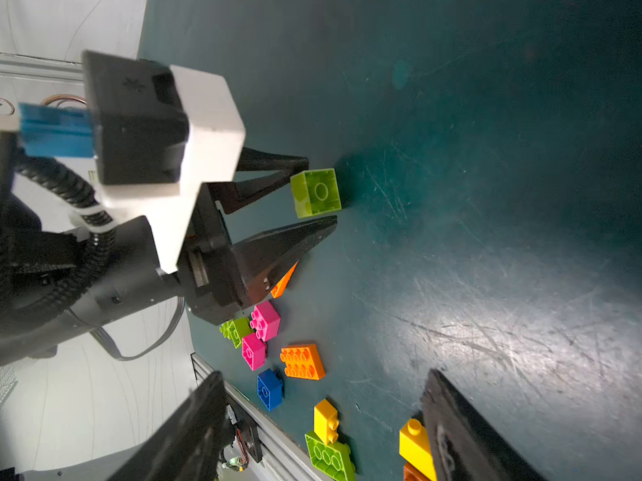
How much does the wrist need to advance for the fingertips to be even with the orange brick located at [301, 356]? Round it.
roughly 6 inches
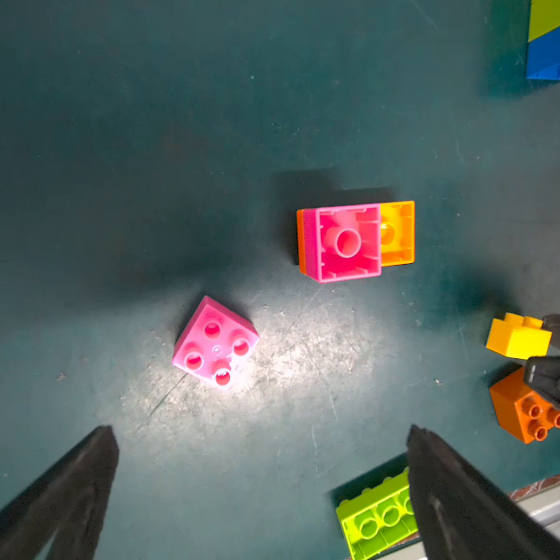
How much does the wrist need to advance for the fingertips to be even with the magenta brick located at [218, 341]? Round it.
roughly 2 inches
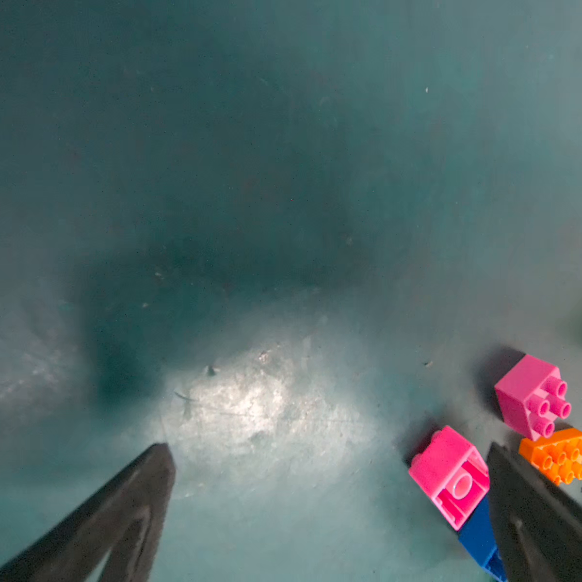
How much does the wrist need to advance for the fingertips to be even with the orange oblong brick located at [556, 455]? Round it.
roughly 3 inches
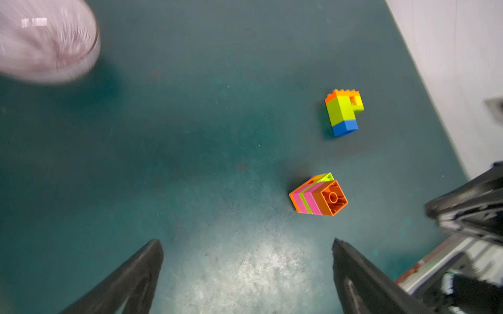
How much does the wrist need to advance for the fingertips to be even with the lime-and-blue build located at [343, 101]? Round it.
roughly 11 inches
